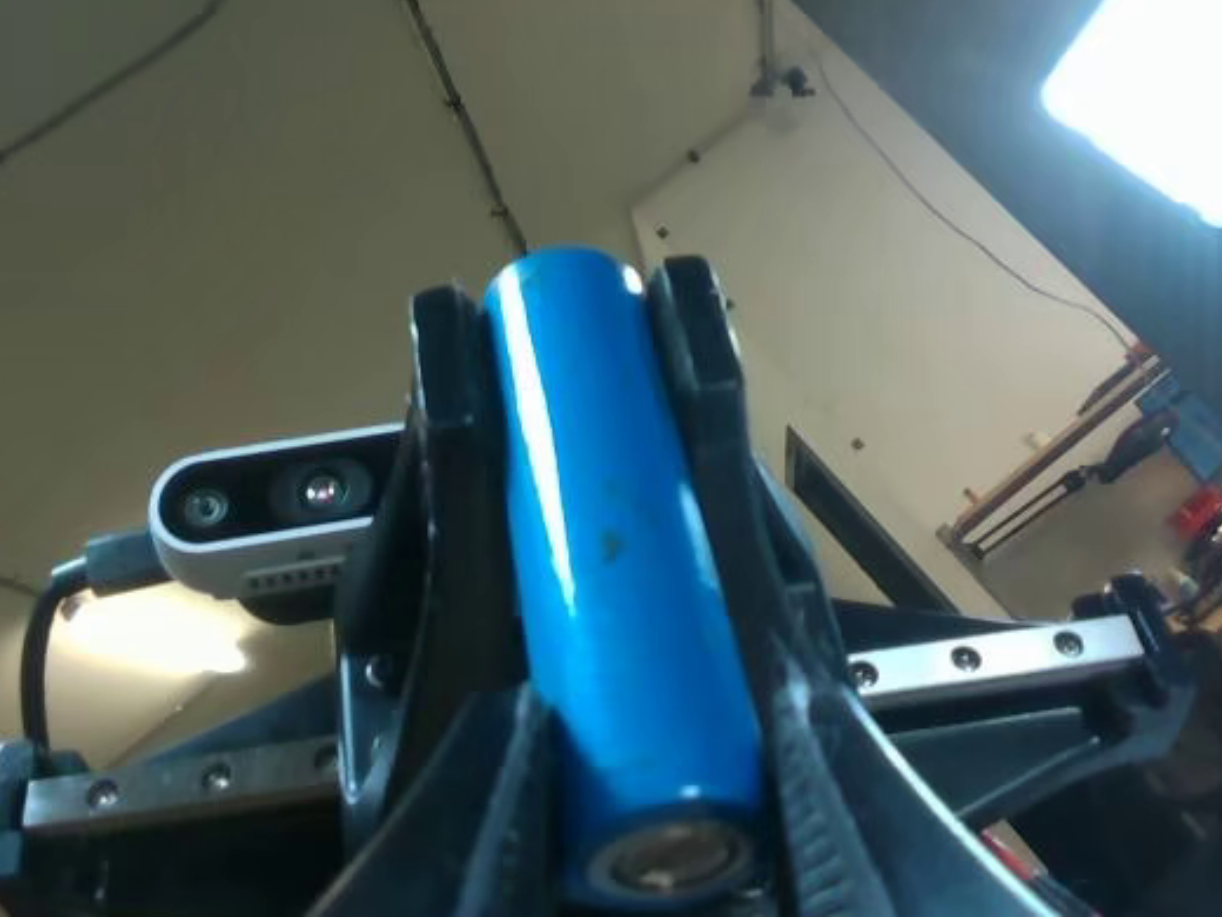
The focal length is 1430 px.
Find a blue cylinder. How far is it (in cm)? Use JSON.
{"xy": [638, 671], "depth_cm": 11.4}
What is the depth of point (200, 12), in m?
2.544
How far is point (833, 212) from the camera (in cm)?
347.0
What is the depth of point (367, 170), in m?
3.033
